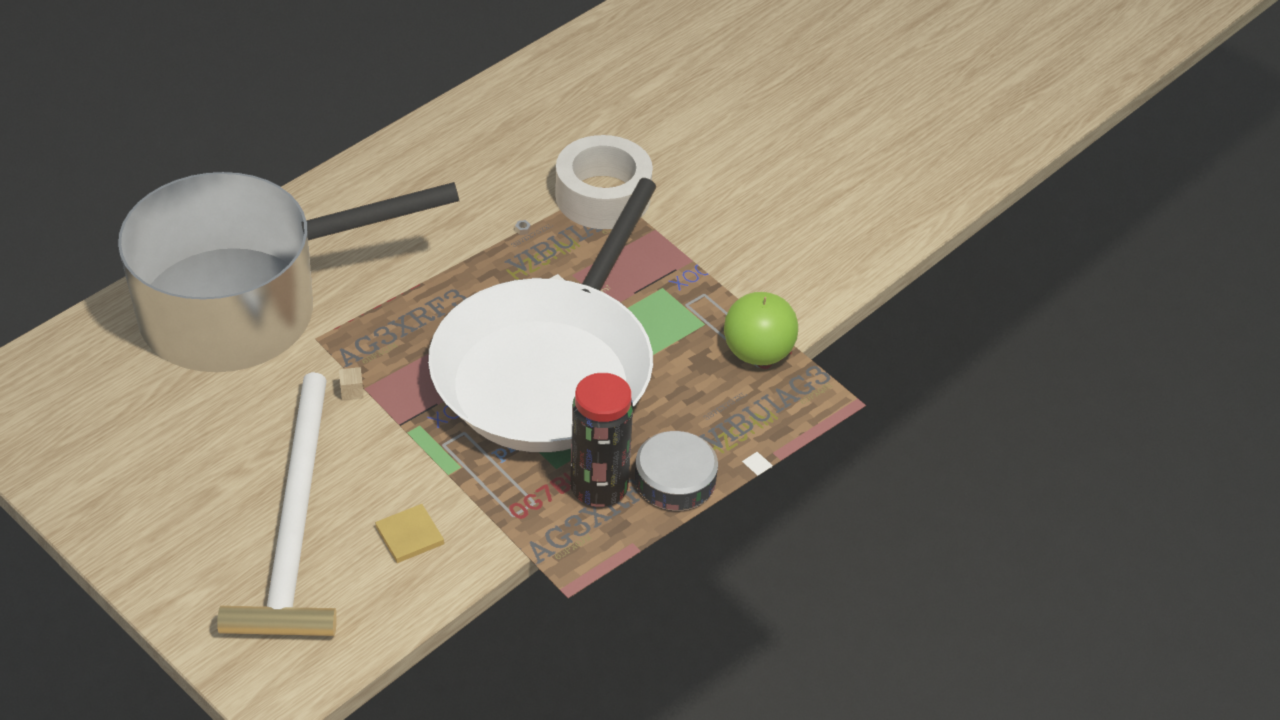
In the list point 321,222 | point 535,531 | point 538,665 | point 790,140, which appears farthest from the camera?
point 538,665

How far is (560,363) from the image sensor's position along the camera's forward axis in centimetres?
209.0

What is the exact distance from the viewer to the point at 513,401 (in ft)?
6.72

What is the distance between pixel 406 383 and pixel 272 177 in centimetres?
142.9

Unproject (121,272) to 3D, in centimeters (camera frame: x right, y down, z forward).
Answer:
(-87.5, -14.8, 321.2)

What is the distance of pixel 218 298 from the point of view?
6.503ft

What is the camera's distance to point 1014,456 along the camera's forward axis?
3016mm

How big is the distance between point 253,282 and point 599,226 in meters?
0.41

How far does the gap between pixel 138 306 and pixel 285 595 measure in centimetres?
40.2

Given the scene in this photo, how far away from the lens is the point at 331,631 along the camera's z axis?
71.75 inches

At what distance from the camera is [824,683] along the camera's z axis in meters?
2.71

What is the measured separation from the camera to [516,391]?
2.06 metres

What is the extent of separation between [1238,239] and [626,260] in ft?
5.25

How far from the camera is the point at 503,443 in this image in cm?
199.6

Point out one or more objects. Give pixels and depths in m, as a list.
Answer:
- jar [601,439]: 1.875 m
- pan [540,348]: 2.104 m

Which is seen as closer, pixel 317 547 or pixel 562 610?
pixel 317 547

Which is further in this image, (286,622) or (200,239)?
(200,239)

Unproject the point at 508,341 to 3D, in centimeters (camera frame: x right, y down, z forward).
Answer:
(-14.6, -2.1, 210.9)
